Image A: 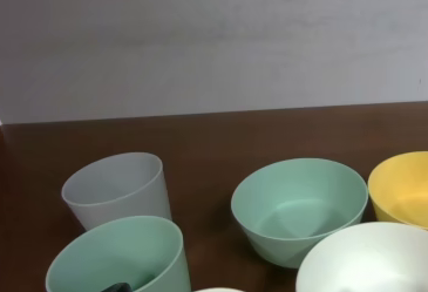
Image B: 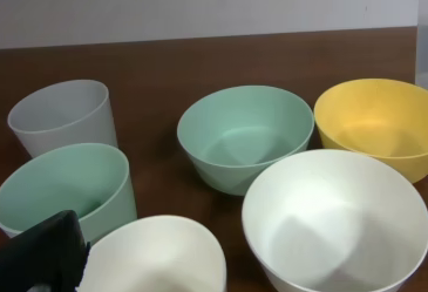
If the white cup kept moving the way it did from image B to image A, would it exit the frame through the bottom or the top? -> the bottom
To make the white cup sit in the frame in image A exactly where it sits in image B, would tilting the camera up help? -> no
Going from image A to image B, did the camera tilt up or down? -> down
